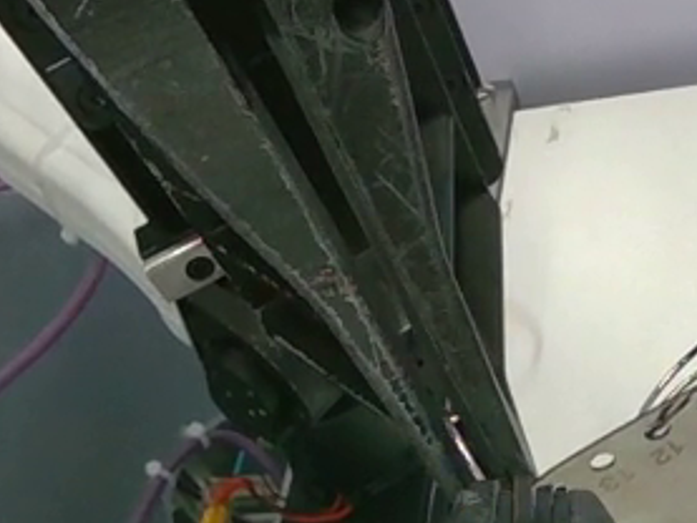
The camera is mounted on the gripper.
[request] whats closer to the camera the spot at pixel (71, 272) or the spot at pixel (157, 167)
Use a full sentence.
[reply] Between the spot at pixel (71, 272) and the spot at pixel (157, 167), the one more in the foreground is the spot at pixel (157, 167).
[request] Can you tell how far the spot at pixel (142, 189) is from the camera? Use a full sentence.
[reply] Looking through the camera, the spot at pixel (142, 189) is about 23.0 cm away.
[request] How much distance separates the camera from the spot at pixel (574, 94)? Use a full sentence.
[reply] In camera coordinates, the spot at pixel (574, 94) has a depth of 70.5 cm.
[request] Please report the distance between the lens and the spot at pixel (119, 330). Use a full sentence.
[reply] Looking through the camera, the spot at pixel (119, 330) is about 67.4 cm away.
